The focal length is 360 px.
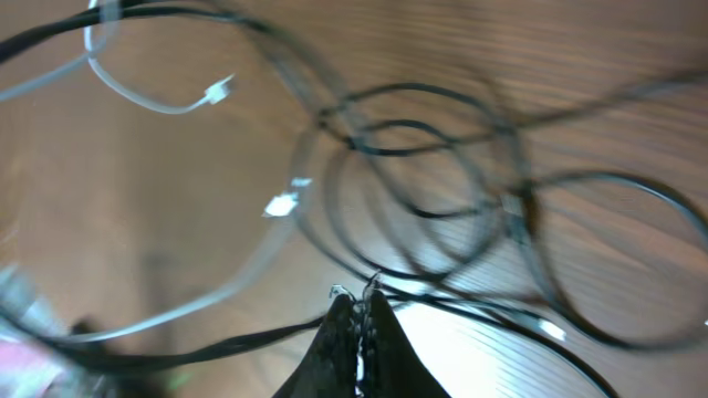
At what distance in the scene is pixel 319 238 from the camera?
0.326 metres

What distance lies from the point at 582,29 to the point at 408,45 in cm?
11.4

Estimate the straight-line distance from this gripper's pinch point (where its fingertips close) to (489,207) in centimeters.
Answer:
18.2

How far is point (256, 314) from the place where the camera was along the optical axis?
372 millimetres

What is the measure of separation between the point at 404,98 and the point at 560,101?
0.107 metres

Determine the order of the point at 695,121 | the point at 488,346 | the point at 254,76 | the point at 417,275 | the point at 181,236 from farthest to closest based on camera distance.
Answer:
the point at 181,236
the point at 254,76
the point at 417,275
the point at 488,346
the point at 695,121

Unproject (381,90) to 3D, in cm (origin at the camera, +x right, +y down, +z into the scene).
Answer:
(2.5, -8.7, 29.0)

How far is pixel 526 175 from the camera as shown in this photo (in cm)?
23.4

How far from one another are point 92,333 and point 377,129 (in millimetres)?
585

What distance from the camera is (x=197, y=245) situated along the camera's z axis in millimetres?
423

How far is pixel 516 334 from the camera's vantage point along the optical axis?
0.785 ft

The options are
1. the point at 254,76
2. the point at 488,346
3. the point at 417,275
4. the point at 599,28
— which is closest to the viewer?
the point at 599,28

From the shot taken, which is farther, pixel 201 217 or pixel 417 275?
pixel 201 217

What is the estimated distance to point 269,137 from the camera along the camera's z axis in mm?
357

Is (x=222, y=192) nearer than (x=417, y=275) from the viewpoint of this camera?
No

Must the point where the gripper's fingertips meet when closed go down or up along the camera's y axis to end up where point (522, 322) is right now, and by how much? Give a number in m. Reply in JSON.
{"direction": "down", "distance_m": 0.048}

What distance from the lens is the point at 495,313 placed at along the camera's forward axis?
0.809 ft

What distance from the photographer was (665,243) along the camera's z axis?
0.198 m

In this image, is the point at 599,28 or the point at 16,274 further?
the point at 16,274

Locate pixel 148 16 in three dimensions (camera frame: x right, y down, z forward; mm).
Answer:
(-267, -240, 470)

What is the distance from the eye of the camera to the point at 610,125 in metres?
0.210

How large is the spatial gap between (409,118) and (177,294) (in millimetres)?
362

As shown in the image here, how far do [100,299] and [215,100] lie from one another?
39.7 cm

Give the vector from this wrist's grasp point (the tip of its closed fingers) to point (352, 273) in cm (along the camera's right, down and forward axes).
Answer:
(0.2, 3.1, 21.3)

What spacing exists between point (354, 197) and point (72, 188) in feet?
1.846

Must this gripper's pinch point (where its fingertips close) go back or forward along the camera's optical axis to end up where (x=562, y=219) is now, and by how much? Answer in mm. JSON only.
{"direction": "forward", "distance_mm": 129}

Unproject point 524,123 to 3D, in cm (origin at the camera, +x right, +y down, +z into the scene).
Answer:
(11.4, -4.8, 23.4)
